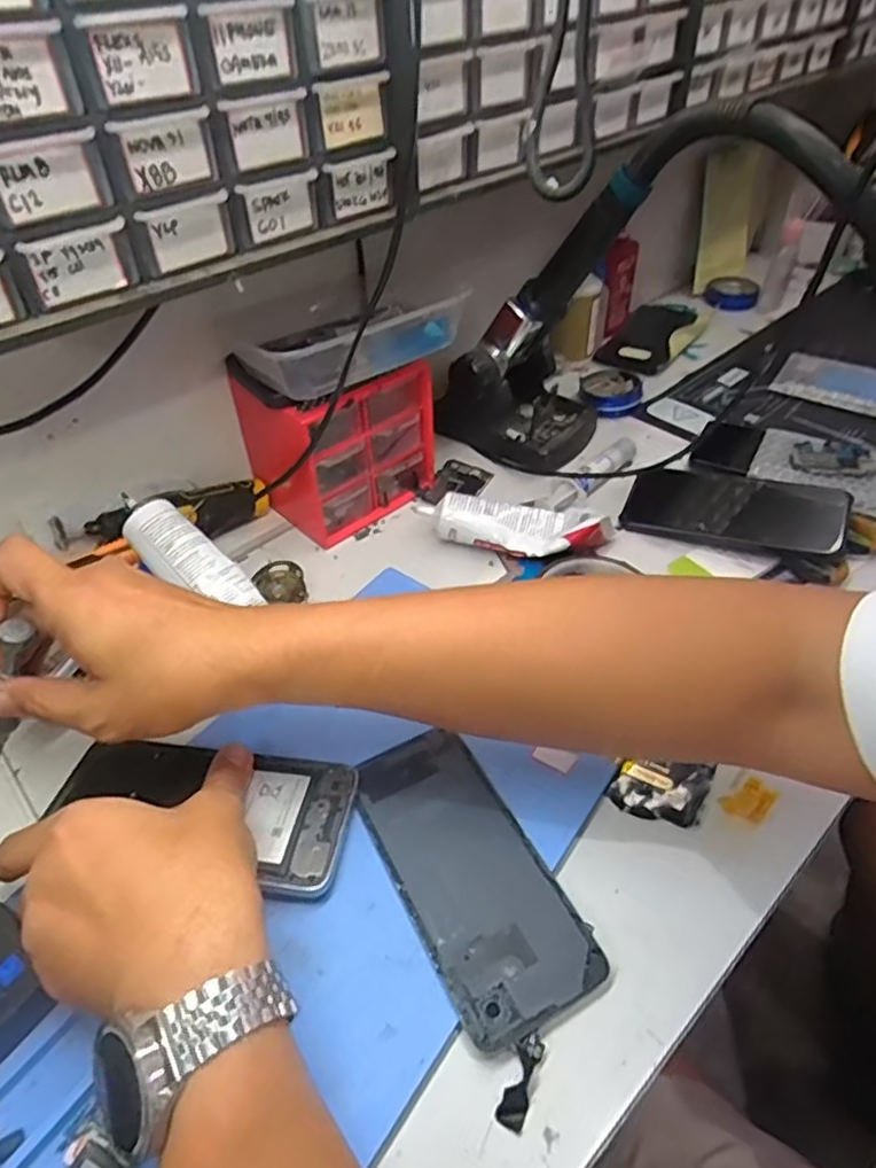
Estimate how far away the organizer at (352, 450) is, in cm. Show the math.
Endpoints: (244, 449), (434, 449)
True size: about 15.6 cm
Size in the image = 434 - 244 = 190 px
Focal length: about 690 px
Depth = focal length * true size / size in the image = 690 * 15.6 / 190 = 56.7 cm
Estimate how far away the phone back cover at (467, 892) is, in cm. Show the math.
Endpoints: (399, 745), (550, 1023)
True size: about 16.8 cm
Size in the image = sqrt((550 - 399)^2 + (1023 - 745)^2) = 316 px
Depth = focal length * true size / size in the image = 690 * 16.8 / 316 = 36.7 cm
